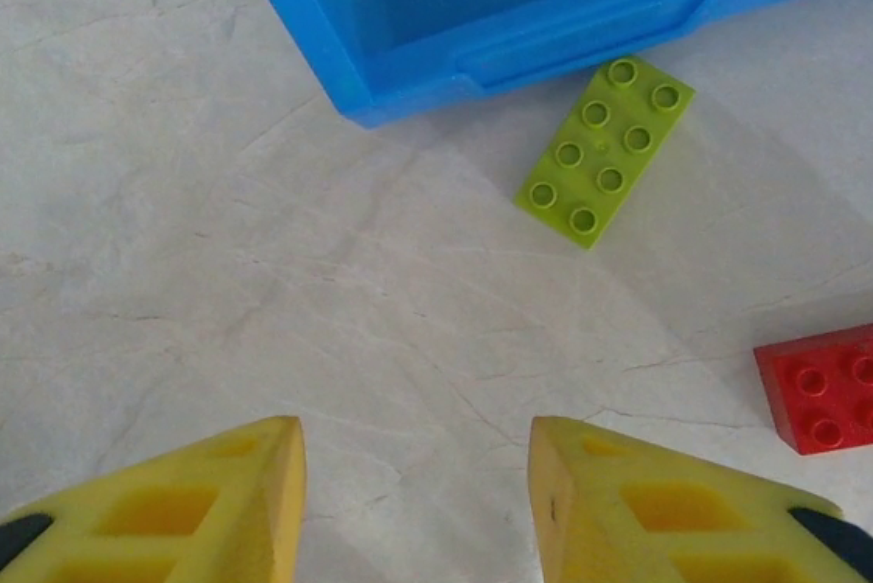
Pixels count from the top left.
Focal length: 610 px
To get the red lego near <839, 387> over to the lime green lego near <617, 125>, would it have to go right or left in the image?
left
Starting from the lime green lego near <617, 125>, which way in the image do you go to reach the red lego near <839, 387>: up or down?
down
Would a 10 inches forward shift leave the gripper's fingertips beyond the lime green lego near <617, 125>?
yes
